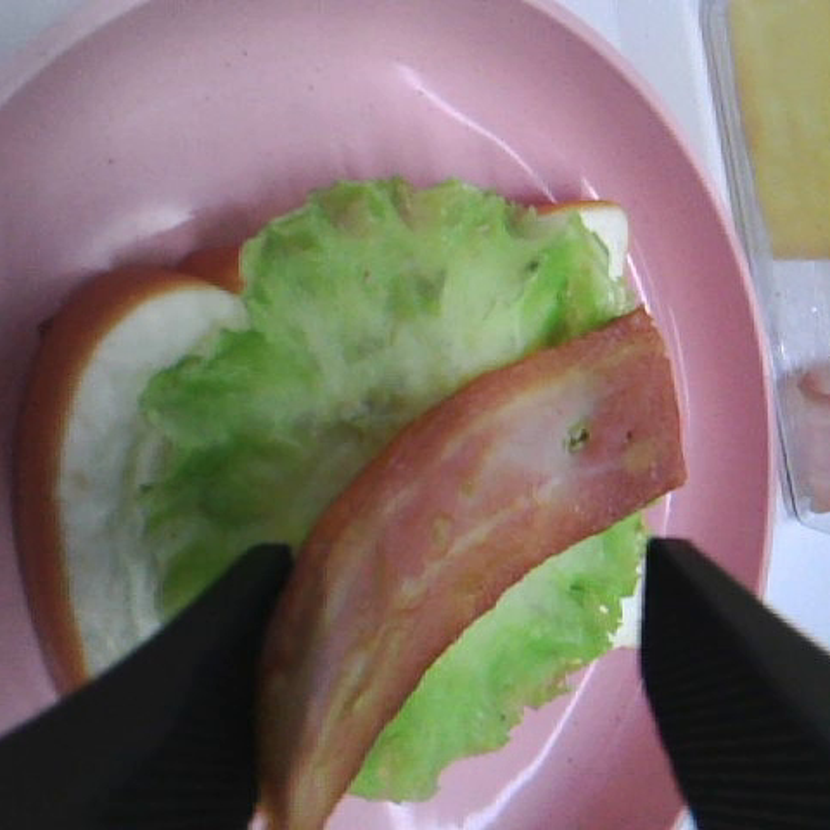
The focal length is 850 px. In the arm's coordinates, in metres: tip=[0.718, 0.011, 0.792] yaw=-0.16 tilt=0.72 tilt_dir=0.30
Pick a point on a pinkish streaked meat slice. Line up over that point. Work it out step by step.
Pinkish streaked meat slice: pixel (559, 441)
Where the gripper would land: (413, 579)
Offset right in the picture ≈ 0.048 m
Offset up in the picture ≈ 0.016 m
Picture right, in the arm's axes = (cos(yaw), sin(yaw)) = (cos(-0.16), sin(-0.16)) = (0.987, -0.159)
Picture up, in the arm's axes = (-sin(yaw), cos(yaw)) = (0.159, 0.987)
Move = offset right × picture right + offset up × picture up = 0.048 × (0.987, -0.159) + 0.016 × (0.159, 0.987) = (0.050, 0.008) m
Target = tip + move = (0.718, 0.011) + (0.050, 0.008) = (0.768, 0.019) m
Distance to move = √(0.050² + 0.008²) = 0.051 m
Lined up before moving (within 0.02 m)? 0.051 ≥ 0.02, so no
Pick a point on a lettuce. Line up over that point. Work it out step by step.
Lettuce: pixel (389, 289)
Where the gripper would land: (413, 579)
Offset right in the picture ≈ 0.012 m (measured in the arm's xy plane; from this camera angle, the point appears left of the landing spot)
Offset up in the picture ≈ 0.045 m
Picture right, in the arm's axes = (cos(yaw), sin(yaw)) = (cos(-0.16), sin(-0.16)) = (0.987, -0.159)
Picture up, in the arm's axes = (-sin(yaw), cos(yaw)) = (0.159, 0.987)
Move = offset right × picture right + offset up × picture up = 0.012 × (0.987, -0.159) + 0.045 × (0.159, 0.987) = (0.019, 0.043) m
Target = tip + move = (0.718, 0.011) + (0.019, 0.043) = (0.737, 0.054) m
Distance to move = √(0.019² + 0.043²) = 0.047 m
Lined up before moving (within 0.02 m)? 0.047 ≥ 0.02, so no
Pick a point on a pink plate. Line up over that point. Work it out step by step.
Pink plate: pixel (154, 128)
Where the gripper would land: (413, 579)
Offset right in the picture ≈ -0.023 m
Offset up in the picture ≈ 0.070 m
Picture right, in the arm's axes = (cos(yaw), sin(yaw)) = (cos(-0.16), sin(-0.16)) = (0.987, -0.159)
Picture up, in the arm's axes = (-sin(yaw), cos(yaw)) = (0.159, 0.987)
Move = offset right × picture right + offset up × picture up = -0.023 × (0.987, -0.159) + 0.070 × (0.159, 0.987) = (-0.012, 0.073) m
Target = tip + move = (0.718, 0.011) + (-0.012, 0.073) = (0.706, 0.084) m
Distance to move = √((-0.012)² + 0.073²) = 0.074 m
Lined up before moving (within 0.02 m)? 0.074 ≥ 0.02, so no
